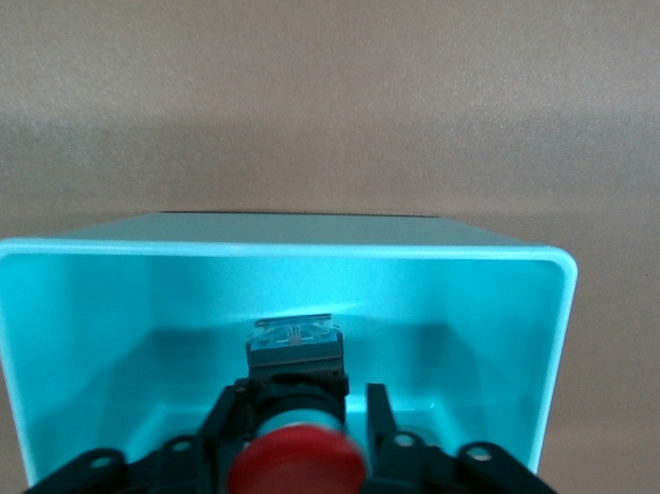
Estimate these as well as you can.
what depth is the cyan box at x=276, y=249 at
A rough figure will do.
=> About 99 mm.
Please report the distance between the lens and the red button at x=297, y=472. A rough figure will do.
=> About 99 mm.
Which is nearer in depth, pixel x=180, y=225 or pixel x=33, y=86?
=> Pixel x=180, y=225.
